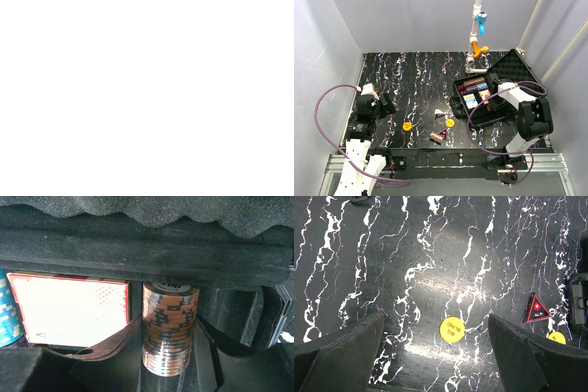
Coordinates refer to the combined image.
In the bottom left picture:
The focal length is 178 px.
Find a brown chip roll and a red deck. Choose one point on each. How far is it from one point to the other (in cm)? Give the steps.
Brown chip roll: at (168, 331), depth: about 12.3 cm
Red deck: at (71, 308), depth: about 14.3 cm
Offset across the image: about 8.0 cm
Depth offset = 14.3 - 12.3 = 2.0 cm
Distance = sqrt(offset across the image^2 + depth offset^2) = sqrt(8.0^2 + 2.0^2) = 8.2 cm
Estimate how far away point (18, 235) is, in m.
0.09
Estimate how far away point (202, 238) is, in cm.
9.7
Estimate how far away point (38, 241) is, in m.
0.09
